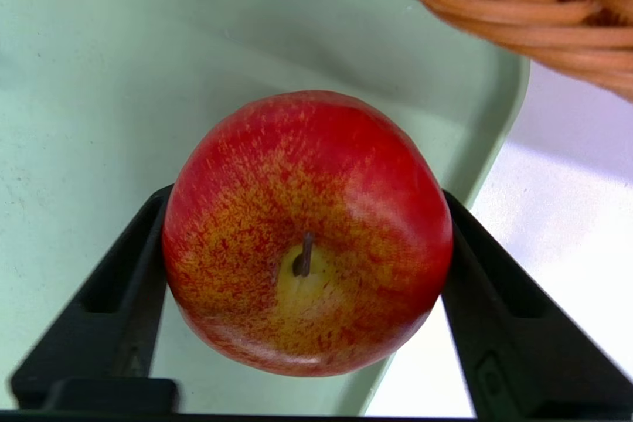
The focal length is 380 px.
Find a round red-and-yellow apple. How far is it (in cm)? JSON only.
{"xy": [307, 226], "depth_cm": 7.8}
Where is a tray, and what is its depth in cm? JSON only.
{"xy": [34, 148], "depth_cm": 14.7}
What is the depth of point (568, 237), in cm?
15.1
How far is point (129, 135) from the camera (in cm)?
14.5
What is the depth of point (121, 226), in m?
0.155
